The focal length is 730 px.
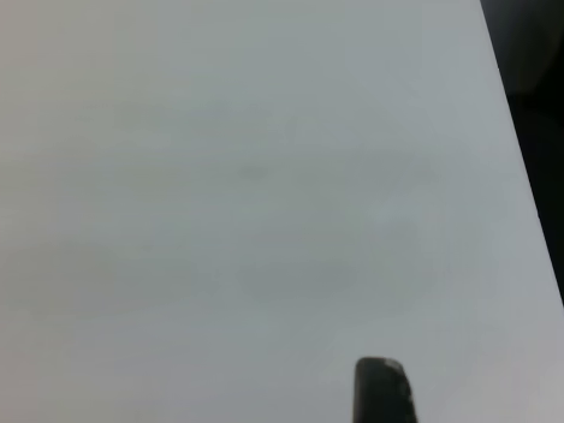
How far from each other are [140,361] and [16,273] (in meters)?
0.11

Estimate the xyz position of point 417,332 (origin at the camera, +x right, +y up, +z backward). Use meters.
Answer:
(0.091, -0.081, -0.493)

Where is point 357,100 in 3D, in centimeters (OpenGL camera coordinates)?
(6.1, 8.9, -58.7)

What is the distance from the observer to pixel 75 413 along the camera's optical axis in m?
0.45

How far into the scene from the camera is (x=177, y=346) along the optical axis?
0.48 m

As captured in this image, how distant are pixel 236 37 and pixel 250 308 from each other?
0.796 ft

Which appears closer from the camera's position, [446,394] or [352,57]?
[446,394]

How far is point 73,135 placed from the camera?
555 mm

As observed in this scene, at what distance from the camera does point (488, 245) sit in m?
0.53

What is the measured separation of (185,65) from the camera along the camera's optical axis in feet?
1.95

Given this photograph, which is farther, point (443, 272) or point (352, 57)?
point (352, 57)

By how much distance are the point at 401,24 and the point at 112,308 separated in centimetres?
34.1

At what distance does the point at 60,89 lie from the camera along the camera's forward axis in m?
0.58

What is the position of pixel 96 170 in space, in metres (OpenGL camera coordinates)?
(-0.138, 0.031, -0.541)

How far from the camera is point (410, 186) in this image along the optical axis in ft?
1.80

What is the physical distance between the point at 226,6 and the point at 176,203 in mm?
199

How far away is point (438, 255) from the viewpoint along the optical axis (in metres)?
0.52

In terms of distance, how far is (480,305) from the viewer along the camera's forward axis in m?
0.51

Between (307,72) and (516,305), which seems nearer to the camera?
(516,305)

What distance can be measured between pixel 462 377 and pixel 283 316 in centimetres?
12.2

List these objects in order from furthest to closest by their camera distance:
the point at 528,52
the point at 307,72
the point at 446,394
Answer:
the point at 528,52
the point at 307,72
the point at 446,394

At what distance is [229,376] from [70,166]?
0.20 metres

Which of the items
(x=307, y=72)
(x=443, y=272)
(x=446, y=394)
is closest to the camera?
(x=446, y=394)
